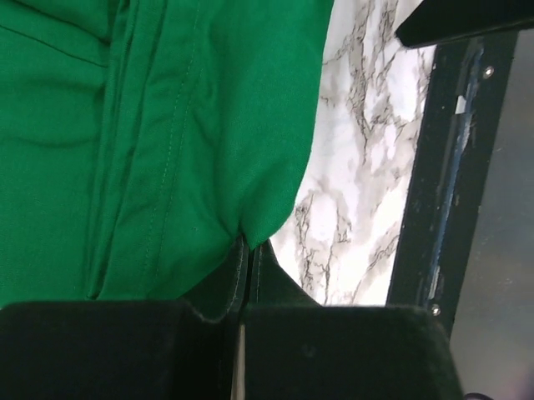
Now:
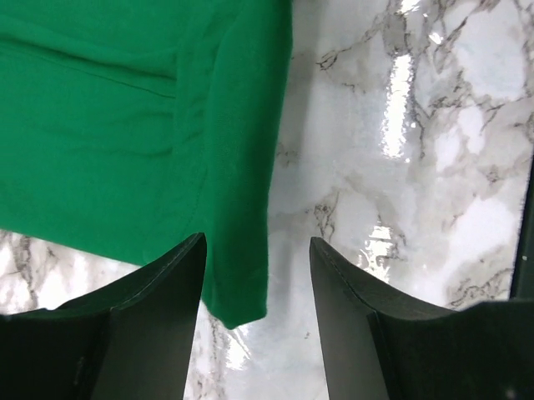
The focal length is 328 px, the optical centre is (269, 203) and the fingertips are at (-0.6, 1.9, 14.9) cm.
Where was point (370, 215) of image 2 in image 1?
[332, 211]
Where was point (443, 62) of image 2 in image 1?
[380, 87]
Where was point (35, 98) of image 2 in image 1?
out of view
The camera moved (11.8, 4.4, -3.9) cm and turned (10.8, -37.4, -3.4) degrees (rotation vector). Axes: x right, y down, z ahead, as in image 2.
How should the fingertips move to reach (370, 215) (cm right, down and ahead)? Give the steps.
Match in image 1: (332, 211)
Lens distortion: small
With the camera's turn undone = (332, 211) rotated by (-10.8, 37.4, 3.4) degrees = (642, 311)
Parallax in x = 642 - 370 = 272 px
Pixels from centre = 642 - 269 = 373 px
Depth = (focal length * move right - pixels from centre * move ahead) / parallax = (328 * 11.8 - 373 * (-3.9)) / 272 = (3870.4 - (-1454.7)) / 272 = 5325.1 / 272 = 19.6 cm
Right of the camera = (x - centre x) * depth / focal length = (370 - 269) * 19.6 / 328 = 6.0 cm
Down from the camera = (y - centre y) * depth / focal length = (215 - 203) * 19.6 / 328 = 0.7 cm
Offset = (right, down, depth) - fingertips = (6.0, 0.7, 19.6) - (-0.6, 1.9, 14.9) = (6.6, -1.2, 4.7) cm
Between the fingers? no
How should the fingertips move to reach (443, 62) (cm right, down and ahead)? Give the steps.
Match in image 1: (380, 87)
Lens distortion: small
With the camera's turn undone = (380, 87) rotated by (-10.8, 37.4, 3.4) degrees = (743, 122)
Parallax in x = 743 - 443 = 300 px
Pixels from centre = 743 - 269 = 474 px
Depth = (focal length * move right - pixels from centre * move ahead) / parallax = (328 * 11.8 - 474 * (-3.9)) / 300 = (3870.4 - (-1848.6)) / 300 = 5719 / 300 = 19.1 cm
Right of the camera ≈ 10.3 cm
Down from the camera ≈ -8.4 cm
Offset = (right, down, depth) - fingertips = (10.3, -8.4, 19.1) - (-0.6, 1.9, 14.9) = (10.9, -10.3, 4.2) cm
Between the fingers? no
